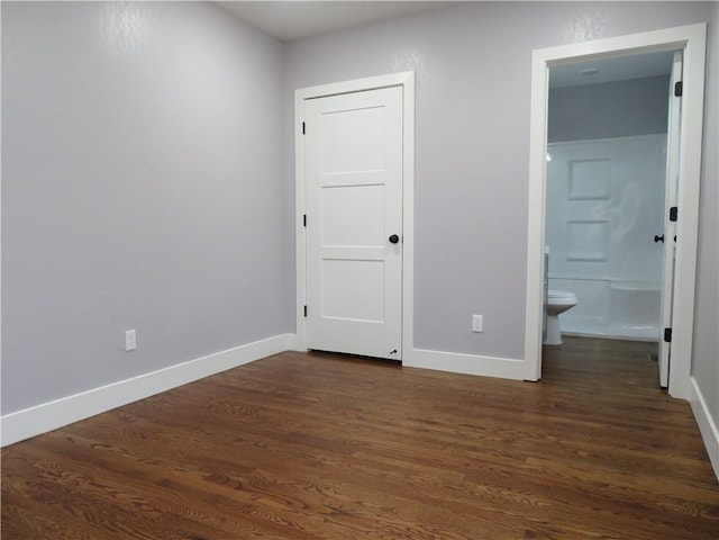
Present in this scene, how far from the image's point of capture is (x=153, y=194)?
9.12 ft

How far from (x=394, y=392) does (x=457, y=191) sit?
54.5 inches

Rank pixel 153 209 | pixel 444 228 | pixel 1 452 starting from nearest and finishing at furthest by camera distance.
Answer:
1. pixel 1 452
2. pixel 153 209
3. pixel 444 228

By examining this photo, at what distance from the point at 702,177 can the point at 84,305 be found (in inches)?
130

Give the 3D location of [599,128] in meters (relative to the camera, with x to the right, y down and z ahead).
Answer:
(2.46, -1.44, 4.91)

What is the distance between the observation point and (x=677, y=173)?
2752 millimetres

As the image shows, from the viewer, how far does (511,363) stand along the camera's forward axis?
10.2 feet

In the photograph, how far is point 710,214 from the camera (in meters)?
2.30

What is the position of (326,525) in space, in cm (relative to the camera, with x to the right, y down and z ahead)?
(-10, 80, 150)

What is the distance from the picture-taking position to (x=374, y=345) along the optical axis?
357 centimetres

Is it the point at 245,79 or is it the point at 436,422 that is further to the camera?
the point at 245,79

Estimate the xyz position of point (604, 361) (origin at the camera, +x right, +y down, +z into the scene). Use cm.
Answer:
(183, 68, 358)

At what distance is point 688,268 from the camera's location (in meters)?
2.64

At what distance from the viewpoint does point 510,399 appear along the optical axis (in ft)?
8.85

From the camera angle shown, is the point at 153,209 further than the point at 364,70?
No

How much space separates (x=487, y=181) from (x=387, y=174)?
28.2 inches

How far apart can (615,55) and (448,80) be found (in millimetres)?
991

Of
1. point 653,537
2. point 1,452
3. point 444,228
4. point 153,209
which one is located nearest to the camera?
point 653,537

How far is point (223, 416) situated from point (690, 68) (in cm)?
310

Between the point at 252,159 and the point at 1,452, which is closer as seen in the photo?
the point at 1,452

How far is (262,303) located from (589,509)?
265 centimetres

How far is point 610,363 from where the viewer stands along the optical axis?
138 inches

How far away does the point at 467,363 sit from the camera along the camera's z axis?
10.6 feet
